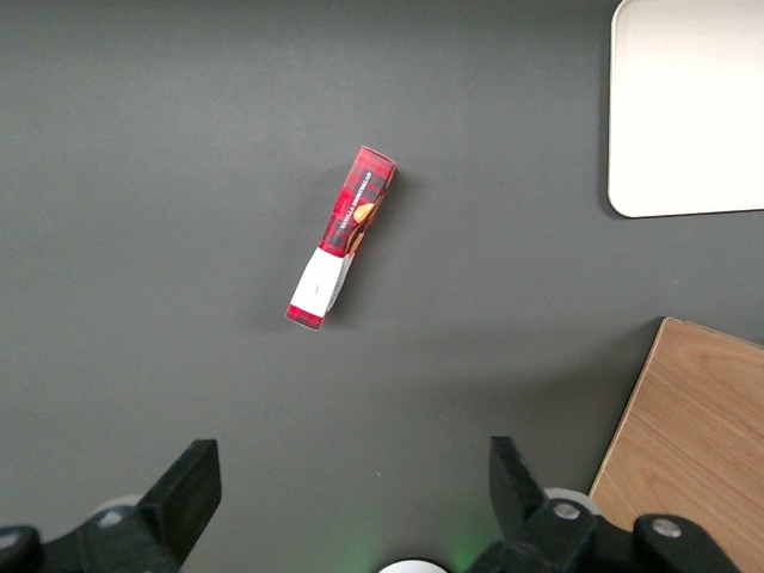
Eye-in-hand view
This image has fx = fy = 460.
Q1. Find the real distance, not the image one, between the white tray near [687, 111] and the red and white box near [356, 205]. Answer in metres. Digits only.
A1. 0.437

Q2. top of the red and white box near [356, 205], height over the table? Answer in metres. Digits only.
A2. 0.110

